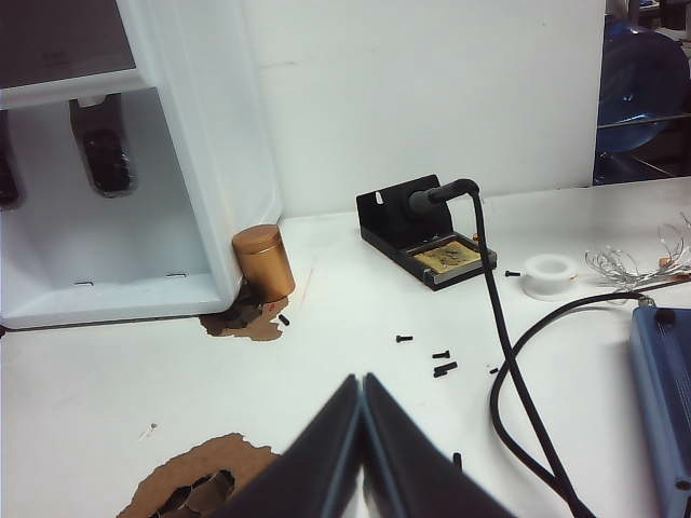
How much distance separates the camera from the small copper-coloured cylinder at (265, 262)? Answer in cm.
47.1

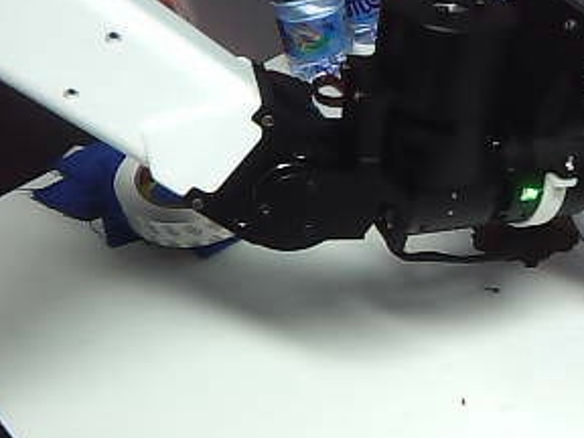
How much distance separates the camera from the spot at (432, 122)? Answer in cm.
42.0

